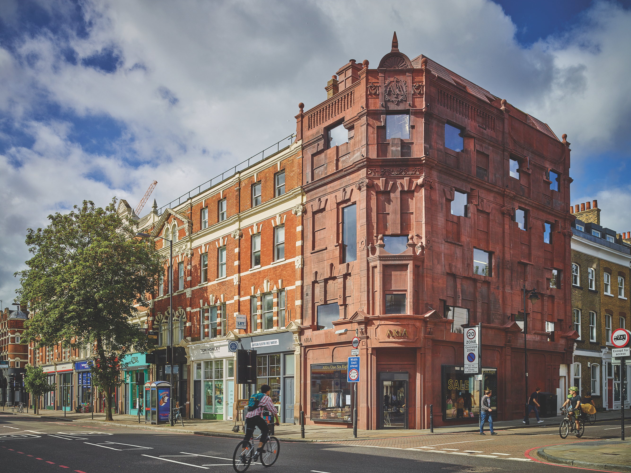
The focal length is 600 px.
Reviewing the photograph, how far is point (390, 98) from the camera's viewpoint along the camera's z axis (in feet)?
96.3

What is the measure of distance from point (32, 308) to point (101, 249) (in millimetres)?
6249

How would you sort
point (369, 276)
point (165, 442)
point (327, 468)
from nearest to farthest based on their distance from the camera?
1. point (327, 468)
2. point (165, 442)
3. point (369, 276)

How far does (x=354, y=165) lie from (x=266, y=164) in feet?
27.6

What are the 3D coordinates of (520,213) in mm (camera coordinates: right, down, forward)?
(11834, -1334, 34938)

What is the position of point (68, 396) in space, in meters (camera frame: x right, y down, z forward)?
(-25.61, 16.53, 62.59)

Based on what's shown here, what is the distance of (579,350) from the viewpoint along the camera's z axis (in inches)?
1522

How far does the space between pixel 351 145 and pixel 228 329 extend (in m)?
15.0

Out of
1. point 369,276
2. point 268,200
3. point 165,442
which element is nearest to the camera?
point 165,442

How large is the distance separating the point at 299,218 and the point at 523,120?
608 inches

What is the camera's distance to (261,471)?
1355 cm

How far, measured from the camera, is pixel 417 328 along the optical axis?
2686 centimetres

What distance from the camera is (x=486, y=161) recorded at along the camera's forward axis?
32750 millimetres

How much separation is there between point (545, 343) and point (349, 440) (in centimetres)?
1686

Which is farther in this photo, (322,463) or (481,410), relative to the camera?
(481,410)

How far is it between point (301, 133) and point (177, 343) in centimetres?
1922

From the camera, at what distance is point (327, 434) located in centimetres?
2488

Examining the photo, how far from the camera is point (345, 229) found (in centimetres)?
3012

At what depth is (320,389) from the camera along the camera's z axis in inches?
1182

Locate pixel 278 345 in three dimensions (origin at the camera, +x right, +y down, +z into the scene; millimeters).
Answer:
(-2040, 6010, 33188)

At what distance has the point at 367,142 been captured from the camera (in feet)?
95.2

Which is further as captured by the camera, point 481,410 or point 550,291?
point 550,291

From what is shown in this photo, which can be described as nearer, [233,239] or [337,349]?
[337,349]
